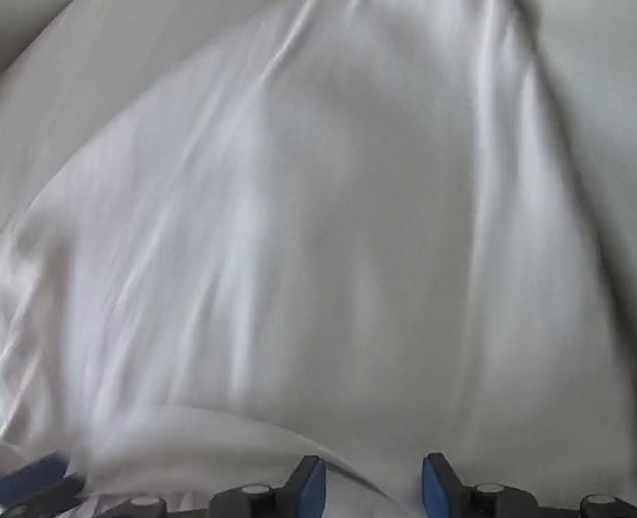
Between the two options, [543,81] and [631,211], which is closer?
[631,211]

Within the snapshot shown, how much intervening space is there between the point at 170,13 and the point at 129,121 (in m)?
0.08

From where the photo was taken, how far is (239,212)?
20.1 centimetres

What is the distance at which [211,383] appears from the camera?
0.19 metres

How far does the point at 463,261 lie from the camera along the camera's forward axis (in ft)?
0.49

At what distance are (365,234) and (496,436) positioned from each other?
0.248 feet

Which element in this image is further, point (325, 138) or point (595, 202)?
point (325, 138)

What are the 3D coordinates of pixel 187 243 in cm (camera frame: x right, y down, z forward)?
(-5.7, -0.8, 21.7)

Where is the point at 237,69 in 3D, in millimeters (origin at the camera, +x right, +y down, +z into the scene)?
(-40, -93, 234)

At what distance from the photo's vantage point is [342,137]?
0.18 meters

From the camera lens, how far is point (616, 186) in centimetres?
13.0

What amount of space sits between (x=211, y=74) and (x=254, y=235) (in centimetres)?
10.7

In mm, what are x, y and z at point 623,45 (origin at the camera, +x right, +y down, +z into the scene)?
(87, -69, 123)

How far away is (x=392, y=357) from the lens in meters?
0.15

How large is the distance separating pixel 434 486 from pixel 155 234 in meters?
0.18

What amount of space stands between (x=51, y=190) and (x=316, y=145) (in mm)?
234

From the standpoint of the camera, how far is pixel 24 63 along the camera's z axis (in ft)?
1.53

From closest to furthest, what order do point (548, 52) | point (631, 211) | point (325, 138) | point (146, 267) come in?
1. point (631, 211)
2. point (548, 52)
3. point (325, 138)
4. point (146, 267)

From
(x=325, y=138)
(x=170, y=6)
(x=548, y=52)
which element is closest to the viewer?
(x=548, y=52)

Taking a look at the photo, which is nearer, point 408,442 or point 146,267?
point 408,442

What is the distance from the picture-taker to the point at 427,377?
0.478 feet

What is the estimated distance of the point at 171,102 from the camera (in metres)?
0.26
